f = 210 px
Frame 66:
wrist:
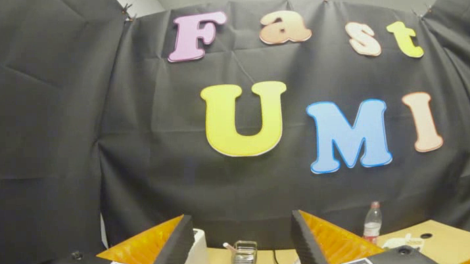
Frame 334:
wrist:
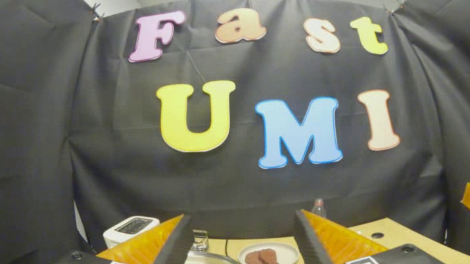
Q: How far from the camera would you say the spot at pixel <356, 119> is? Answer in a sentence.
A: The spot at pixel <356, 119> appears at a camera distance of 86.7 centimetres.
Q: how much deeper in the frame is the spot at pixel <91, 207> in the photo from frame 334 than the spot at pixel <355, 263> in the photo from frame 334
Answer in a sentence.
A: Relative to the camera, the spot at pixel <91, 207> in the photo from frame 334 is deeper than the spot at pixel <355, 263> in the photo from frame 334 by 78.1 centimetres.
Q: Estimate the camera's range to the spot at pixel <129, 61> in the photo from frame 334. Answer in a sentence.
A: The spot at pixel <129, 61> in the photo from frame 334 has a depth from the camera of 95.1 centimetres.
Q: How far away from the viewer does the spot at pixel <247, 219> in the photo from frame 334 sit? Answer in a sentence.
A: The depth of the spot at pixel <247, 219> in the photo from frame 334 is 85.3 centimetres.
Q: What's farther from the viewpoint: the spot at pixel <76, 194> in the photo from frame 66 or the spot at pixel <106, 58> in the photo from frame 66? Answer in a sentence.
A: Between the spot at pixel <76, 194> in the photo from frame 66 and the spot at pixel <106, 58> in the photo from frame 66, the greater distance from the camera belongs to the spot at pixel <106, 58> in the photo from frame 66.
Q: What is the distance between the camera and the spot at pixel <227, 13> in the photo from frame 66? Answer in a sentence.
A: The spot at pixel <227, 13> in the photo from frame 66 has a depth from the camera of 101.4 centimetres.
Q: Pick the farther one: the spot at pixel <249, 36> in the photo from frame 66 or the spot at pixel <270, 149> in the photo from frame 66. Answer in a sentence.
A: Comparing how far the spot at pixel <249, 36> in the photo from frame 66 and the spot at pixel <270, 149> in the photo from frame 66 are from the camera, the farther is the spot at pixel <249, 36> in the photo from frame 66.
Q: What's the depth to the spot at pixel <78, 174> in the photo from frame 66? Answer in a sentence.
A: The estimated depth of the spot at pixel <78, 174> in the photo from frame 66 from the camera is 69.0 centimetres.
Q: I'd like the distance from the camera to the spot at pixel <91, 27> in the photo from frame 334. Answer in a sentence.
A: The distance from the camera to the spot at pixel <91, 27> in the photo from frame 334 comes out to 101.2 centimetres.
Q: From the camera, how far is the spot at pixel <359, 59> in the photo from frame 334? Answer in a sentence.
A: The spot at pixel <359, 59> in the photo from frame 334 lies at roughly 91.0 centimetres from the camera.
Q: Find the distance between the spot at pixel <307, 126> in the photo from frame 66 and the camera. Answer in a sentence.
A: Relative to the camera, the spot at pixel <307, 126> in the photo from frame 66 sits at a depth of 81.8 centimetres.
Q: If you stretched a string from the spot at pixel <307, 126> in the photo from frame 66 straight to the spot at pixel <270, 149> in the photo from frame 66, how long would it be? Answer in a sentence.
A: A string stretched from the spot at pixel <307, 126> in the photo from frame 66 to the spot at pixel <270, 149> in the photo from frame 66 would measure 18.7 centimetres.
